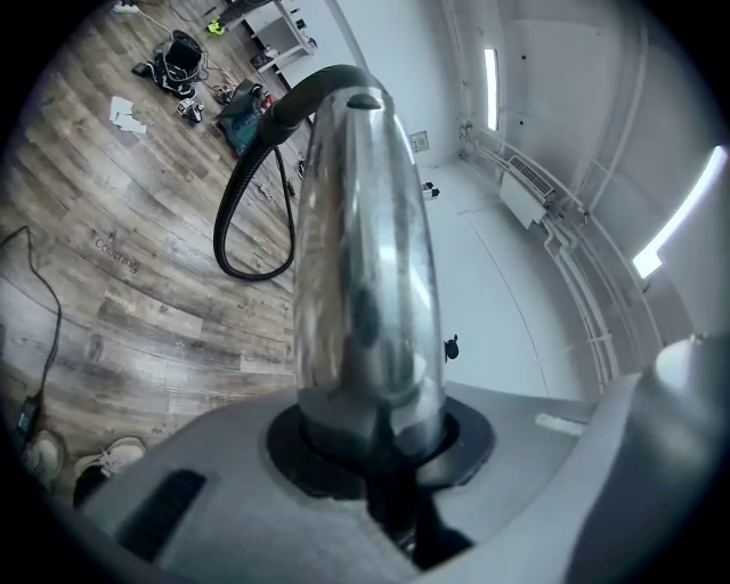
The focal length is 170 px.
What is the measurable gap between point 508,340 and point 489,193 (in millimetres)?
2748

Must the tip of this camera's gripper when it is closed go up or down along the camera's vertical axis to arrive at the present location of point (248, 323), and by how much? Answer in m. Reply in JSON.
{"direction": "down", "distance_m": 0.126}

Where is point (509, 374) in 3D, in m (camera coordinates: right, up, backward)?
(1.628, -1.000, -1.582)

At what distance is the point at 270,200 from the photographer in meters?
1.205

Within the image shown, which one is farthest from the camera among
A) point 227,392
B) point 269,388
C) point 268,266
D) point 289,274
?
point 289,274

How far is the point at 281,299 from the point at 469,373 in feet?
6.910

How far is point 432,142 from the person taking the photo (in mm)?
2934

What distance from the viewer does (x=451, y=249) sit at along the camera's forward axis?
252.1 cm

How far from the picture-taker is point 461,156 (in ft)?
10.565

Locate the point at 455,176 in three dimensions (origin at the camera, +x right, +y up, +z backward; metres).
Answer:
(1.866, 2.499, -3.161)

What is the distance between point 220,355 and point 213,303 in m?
0.239

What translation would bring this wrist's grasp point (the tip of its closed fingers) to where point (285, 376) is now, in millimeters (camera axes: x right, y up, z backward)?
(-523, -477, -811)

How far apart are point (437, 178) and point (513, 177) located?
1778 mm

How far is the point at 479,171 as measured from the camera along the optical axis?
2.965 metres

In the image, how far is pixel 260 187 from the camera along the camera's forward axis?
3.608 feet

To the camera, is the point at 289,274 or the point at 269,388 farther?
the point at 289,274

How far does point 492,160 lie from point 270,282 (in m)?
3.978

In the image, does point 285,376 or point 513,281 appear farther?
point 513,281

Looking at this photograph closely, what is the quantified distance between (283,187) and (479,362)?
9.200 feet

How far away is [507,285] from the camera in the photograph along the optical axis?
2.010 m

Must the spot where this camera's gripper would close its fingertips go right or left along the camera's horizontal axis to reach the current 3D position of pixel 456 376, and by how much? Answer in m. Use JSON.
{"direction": "right", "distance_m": 1.012}

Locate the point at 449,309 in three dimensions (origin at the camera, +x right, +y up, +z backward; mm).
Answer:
(1052, -264, -2160)

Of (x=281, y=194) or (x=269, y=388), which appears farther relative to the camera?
(x=281, y=194)

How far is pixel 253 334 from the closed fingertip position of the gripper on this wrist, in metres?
0.967

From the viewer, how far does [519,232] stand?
87.11 inches

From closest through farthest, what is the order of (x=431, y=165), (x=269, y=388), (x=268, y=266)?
(x=269, y=388), (x=268, y=266), (x=431, y=165)

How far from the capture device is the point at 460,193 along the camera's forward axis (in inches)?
115.33
